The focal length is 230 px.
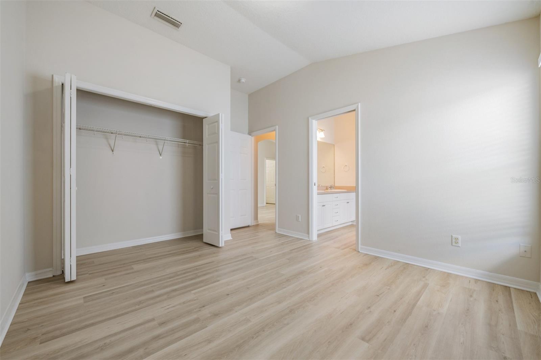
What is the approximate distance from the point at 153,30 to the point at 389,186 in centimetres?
385

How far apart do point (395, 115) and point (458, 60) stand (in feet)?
2.65

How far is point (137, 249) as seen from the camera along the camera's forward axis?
3.44m

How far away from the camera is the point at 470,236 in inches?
99.4

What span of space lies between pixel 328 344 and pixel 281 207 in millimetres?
3119

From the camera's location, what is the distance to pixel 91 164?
3.27m

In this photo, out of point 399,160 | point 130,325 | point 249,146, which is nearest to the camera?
point 130,325

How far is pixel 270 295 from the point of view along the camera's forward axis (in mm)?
2078

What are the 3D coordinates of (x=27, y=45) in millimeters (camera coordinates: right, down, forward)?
(-2496, -1379, 2389)

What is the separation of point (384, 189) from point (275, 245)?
181cm

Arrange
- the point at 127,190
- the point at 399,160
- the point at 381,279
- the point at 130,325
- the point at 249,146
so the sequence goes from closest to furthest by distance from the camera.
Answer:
the point at 130,325, the point at 381,279, the point at 399,160, the point at 127,190, the point at 249,146

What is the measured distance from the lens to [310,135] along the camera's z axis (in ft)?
13.2

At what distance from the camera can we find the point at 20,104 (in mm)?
2129

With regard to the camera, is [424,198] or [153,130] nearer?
[424,198]

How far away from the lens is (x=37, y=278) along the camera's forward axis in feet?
7.88

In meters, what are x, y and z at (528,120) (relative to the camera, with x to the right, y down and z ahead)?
(2.47, -0.57, 2.23)

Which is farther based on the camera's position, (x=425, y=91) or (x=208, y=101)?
(x=208, y=101)

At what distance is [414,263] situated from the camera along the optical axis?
288 cm

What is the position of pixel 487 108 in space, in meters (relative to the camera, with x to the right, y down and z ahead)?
(2.27, -0.75, 2.43)

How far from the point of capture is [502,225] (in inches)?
92.4

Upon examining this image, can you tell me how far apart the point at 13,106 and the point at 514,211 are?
15.2 feet

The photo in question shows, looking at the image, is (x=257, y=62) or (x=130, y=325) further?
(x=257, y=62)

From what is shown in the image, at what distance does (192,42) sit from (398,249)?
411cm
